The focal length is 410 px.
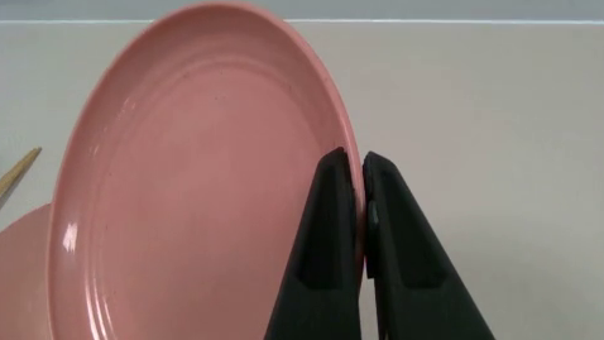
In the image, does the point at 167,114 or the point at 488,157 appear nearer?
the point at 167,114

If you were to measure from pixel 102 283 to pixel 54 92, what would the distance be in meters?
0.582

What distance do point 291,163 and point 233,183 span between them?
0.095ft

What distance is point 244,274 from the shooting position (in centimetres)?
15.1

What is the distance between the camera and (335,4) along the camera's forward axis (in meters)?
0.582

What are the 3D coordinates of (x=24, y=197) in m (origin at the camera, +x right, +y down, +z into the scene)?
(-0.325, 0.033, 0.502)

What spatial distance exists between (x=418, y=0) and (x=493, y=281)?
1.249 ft

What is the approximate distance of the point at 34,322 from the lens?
0.356 metres

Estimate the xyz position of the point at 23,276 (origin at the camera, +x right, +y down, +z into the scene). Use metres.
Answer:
(-0.236, 0.091, 0.362)

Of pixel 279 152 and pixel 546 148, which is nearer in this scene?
pixel 279 152

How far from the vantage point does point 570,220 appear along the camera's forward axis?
302 mm

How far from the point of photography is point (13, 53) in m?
0.829

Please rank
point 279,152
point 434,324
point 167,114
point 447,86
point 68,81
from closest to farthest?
point 434,324, point 279,152, point 167,114, point 447,86, point 68,81

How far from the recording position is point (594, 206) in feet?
0.998

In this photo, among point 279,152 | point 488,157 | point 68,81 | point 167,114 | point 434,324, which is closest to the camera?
point 434,324

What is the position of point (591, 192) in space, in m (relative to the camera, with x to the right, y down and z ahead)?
(0.230, 0.018, 0.312)

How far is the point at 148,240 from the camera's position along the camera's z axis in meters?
0.184

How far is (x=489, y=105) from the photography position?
0.402 metres

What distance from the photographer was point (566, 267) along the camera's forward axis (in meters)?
0.280

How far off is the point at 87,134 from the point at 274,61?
0.103 meters

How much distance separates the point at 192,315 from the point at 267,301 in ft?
0.126
